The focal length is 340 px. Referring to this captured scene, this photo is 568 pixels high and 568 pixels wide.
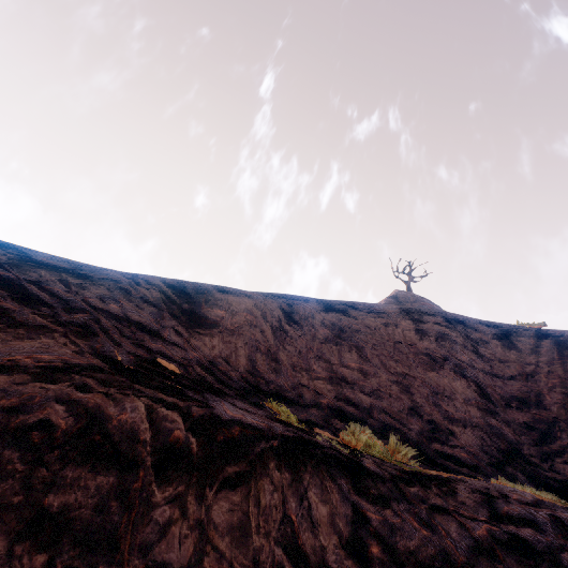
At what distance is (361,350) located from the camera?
30.7 ft

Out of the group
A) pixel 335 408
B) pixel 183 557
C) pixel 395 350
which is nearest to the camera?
pixel 183 557

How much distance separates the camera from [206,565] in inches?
90.6

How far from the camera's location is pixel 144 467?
2.58 metres

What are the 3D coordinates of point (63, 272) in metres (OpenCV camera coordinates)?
(-3.82, -0.17, 5.74)

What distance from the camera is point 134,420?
112 inches

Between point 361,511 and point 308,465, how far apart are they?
2.20ft

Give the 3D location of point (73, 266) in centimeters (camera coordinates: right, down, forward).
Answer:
(-402, -31, 633)

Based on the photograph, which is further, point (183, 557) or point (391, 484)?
point (391, 484)

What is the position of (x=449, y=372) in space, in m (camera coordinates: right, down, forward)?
(4.53, 2.48, 9.58)

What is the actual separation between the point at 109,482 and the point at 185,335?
3.95 metres

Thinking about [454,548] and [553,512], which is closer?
[454,548]

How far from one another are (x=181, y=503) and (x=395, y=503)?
2467 mm

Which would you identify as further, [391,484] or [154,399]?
[391,484]

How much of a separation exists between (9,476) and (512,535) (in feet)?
16.3

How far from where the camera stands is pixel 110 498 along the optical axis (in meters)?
2.28

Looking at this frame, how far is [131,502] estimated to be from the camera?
235 cm

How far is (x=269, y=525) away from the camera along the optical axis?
2773mm

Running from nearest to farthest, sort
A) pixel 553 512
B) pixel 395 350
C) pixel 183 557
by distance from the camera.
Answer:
pixel 183 557 < pixel 553 512 < pixel 395 350

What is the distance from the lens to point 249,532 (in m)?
2.66

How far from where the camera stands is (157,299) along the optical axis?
6729mm

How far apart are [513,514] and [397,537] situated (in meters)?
1.98

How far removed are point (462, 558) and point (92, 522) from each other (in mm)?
3438
